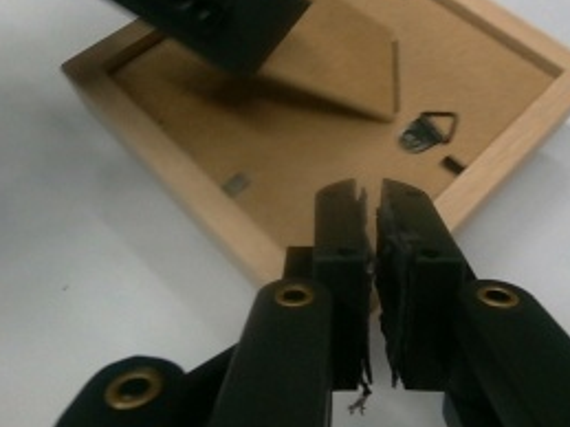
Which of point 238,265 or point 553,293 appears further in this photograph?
point 553,293

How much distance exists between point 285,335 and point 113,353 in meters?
0.097

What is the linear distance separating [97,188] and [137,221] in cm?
2.3

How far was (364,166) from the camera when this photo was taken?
0.124m

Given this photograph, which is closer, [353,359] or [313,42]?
[353,359]

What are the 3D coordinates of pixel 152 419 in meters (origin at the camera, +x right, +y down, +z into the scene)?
(-0.014, 0.022, 0.052)

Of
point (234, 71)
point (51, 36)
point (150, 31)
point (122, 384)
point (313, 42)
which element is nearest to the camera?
point (122, 384)

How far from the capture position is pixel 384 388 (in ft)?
0.419

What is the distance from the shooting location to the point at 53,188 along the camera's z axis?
178 mm

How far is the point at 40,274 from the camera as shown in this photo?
0.157 meters

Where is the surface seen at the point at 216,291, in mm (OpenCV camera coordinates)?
(-21, 24, 149)

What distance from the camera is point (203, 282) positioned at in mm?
151

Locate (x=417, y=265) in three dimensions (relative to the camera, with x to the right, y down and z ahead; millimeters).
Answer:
(19, 8, 69)

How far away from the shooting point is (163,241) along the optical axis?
0.161m

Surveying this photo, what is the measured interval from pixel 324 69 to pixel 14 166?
0.126m

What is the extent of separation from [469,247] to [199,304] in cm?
8.7

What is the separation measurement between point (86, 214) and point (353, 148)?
3.84 inches

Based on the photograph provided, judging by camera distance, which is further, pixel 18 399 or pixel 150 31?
pixel 150 31

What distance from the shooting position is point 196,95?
0.150 metres

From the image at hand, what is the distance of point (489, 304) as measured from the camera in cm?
6.5

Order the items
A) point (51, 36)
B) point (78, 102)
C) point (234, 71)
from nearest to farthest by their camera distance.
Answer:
point (234, 71) < point (78, 102) < point (51, 36)

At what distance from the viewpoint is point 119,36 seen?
0.517ft
